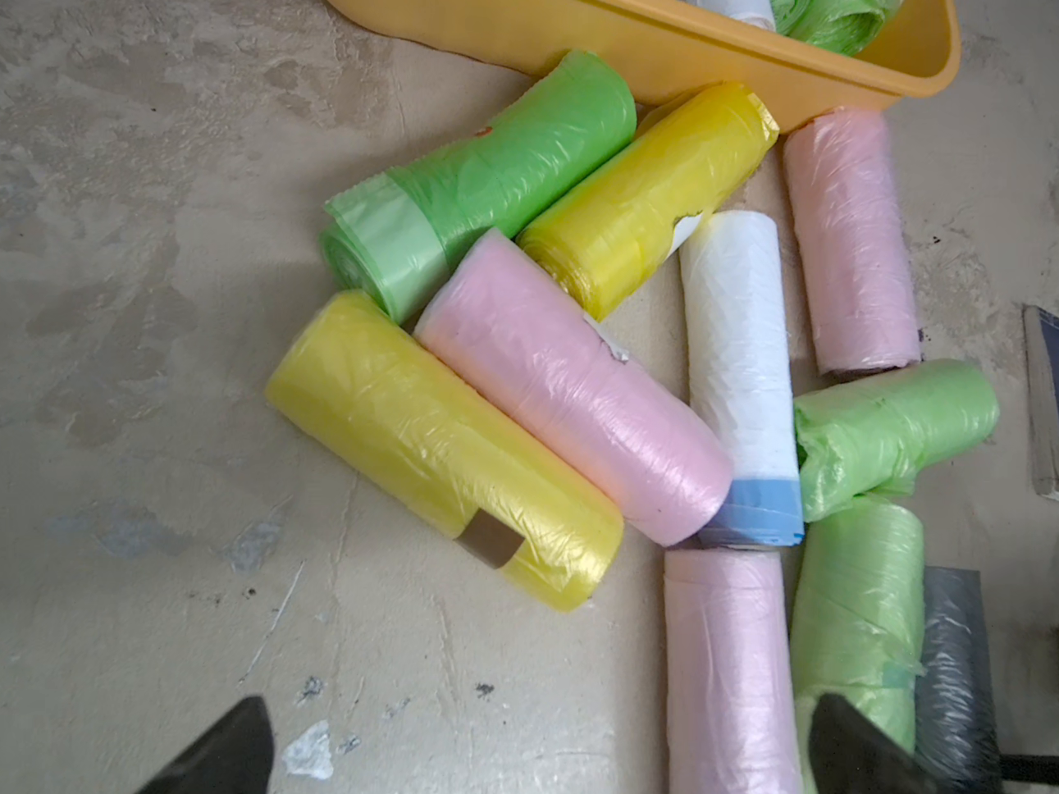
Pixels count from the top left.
In this image, is the yellow roll at (359, 387) narrower than 0.07 meters? Return a boolean. true
Is the yellow roll at (359, 387) or is the bright green roll at (884, 425) the farther one from the camera? the bright green roll
For the log: distance between the yellow roll at (359, 387) and the bright green roll at (884, 425) in m? around 0.232 meters
Tell me the actual length of the yellow roll at (359, 387). (Unit: m) around 0.125 meters
